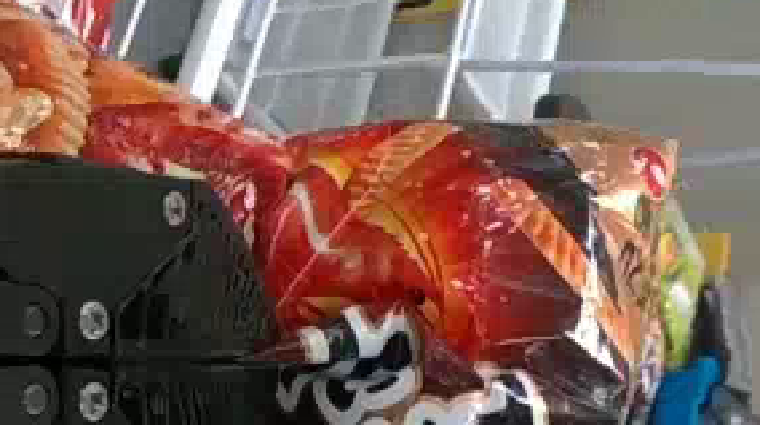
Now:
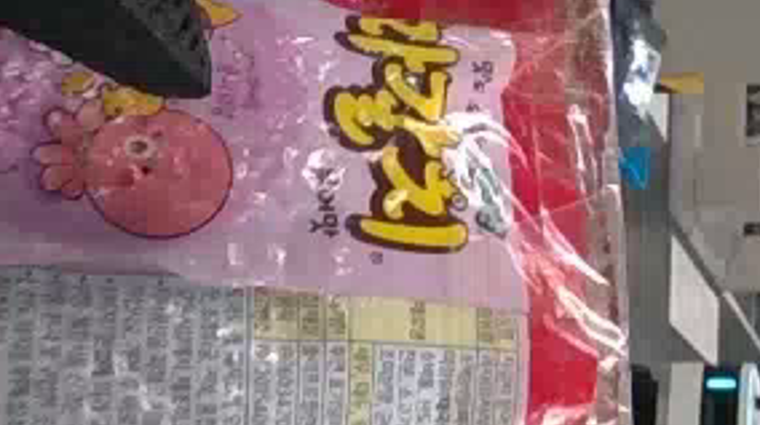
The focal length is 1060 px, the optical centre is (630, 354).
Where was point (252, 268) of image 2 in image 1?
out of view
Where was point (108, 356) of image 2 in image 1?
out of view
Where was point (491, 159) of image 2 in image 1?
out of view
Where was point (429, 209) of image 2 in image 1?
out of view
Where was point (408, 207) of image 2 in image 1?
out of view
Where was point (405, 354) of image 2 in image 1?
out of view
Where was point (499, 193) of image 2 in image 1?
out of view
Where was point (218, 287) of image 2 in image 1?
out of view
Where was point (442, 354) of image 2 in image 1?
out of view
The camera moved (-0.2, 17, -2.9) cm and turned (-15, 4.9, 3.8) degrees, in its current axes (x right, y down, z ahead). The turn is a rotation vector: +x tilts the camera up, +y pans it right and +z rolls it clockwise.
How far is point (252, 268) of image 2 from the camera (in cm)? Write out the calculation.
Match in image 1: out of view, so can't triangulate
Depth by eye ≈ 20.0 cm
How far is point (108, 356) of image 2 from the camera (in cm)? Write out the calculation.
Match in image 1: out of view, so can't triangulate
Depth by eye ≈ 18.8 cm
